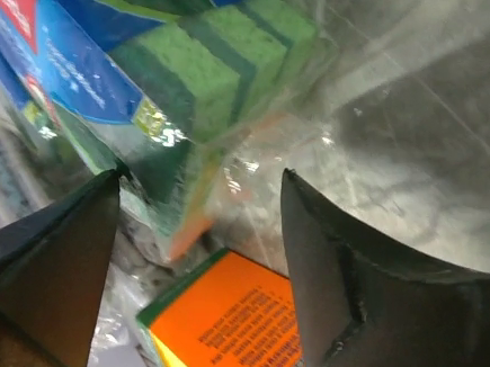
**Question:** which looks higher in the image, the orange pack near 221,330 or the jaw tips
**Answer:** the jaw tips

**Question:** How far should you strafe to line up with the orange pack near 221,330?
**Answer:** 0.9 cm right

